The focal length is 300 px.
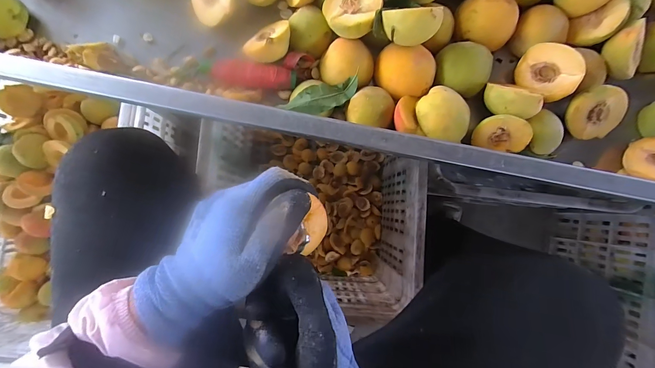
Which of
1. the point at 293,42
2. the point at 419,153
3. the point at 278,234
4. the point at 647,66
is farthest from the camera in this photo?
the point at 647,66

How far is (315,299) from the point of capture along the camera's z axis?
0.22m

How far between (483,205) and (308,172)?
0.45 m

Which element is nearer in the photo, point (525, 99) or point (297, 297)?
point (297, 297)

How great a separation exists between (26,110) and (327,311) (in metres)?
0.78

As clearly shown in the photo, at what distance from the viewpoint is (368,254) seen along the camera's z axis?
2.293ft

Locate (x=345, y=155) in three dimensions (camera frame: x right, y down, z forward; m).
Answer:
(0.044, -0.071, 0.749)

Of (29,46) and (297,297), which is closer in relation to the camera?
(297,297)

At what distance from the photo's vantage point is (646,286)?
56.7cm

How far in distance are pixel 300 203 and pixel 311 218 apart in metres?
0.04

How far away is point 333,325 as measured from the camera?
0.22m

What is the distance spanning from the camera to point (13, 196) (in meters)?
0.59

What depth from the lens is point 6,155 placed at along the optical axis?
0.58 m

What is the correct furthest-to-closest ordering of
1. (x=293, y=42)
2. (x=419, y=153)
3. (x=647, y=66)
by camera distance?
(x=647, y=66)
(x=293, y=42)
(x=419, y=153)

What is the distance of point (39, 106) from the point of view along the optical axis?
0.63 meters

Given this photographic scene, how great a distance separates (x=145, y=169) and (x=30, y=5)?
256 mm

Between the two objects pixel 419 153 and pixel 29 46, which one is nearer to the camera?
pixel 419 153

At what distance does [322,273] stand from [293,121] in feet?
1.62

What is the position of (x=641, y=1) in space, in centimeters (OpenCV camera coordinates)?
(37.4, -21.8, 35.9)

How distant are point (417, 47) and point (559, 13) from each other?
0.592ft

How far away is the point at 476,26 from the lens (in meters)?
0.34

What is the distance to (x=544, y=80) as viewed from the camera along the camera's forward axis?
342mm

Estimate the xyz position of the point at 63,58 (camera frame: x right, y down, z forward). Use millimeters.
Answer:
(-295, -140, 338)
